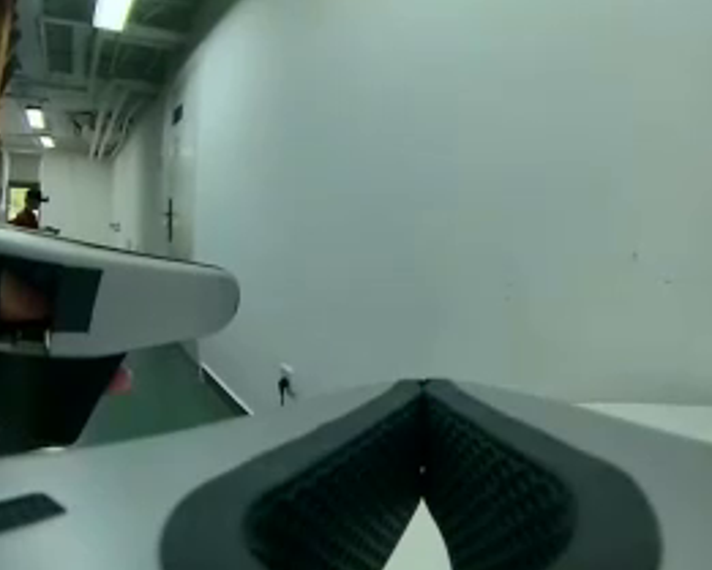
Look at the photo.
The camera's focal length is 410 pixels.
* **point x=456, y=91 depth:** 791 mm
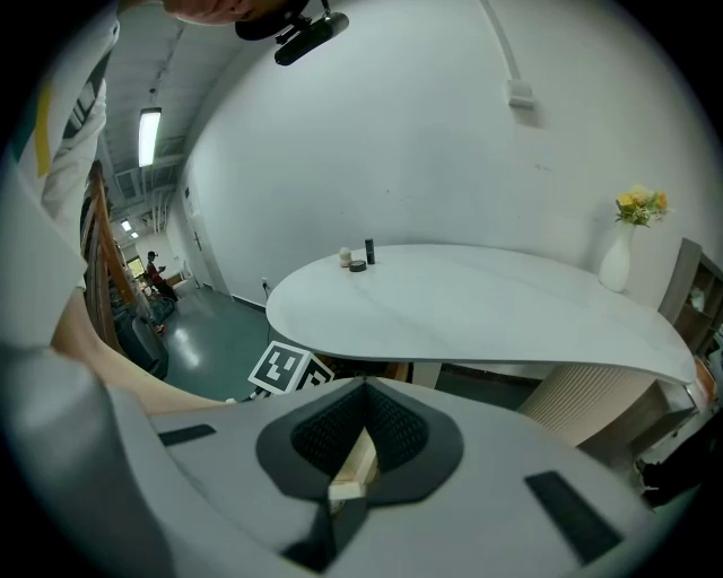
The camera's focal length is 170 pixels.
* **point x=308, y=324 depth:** 281 mm
